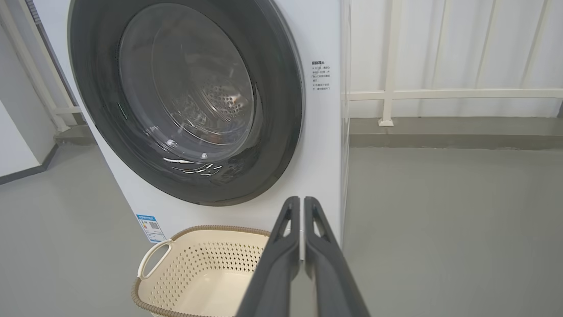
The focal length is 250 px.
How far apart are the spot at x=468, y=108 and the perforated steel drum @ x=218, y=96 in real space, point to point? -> 47.9 inches
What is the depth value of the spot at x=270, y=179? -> 18.4 inches
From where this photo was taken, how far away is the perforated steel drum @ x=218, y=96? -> 19.0 inches
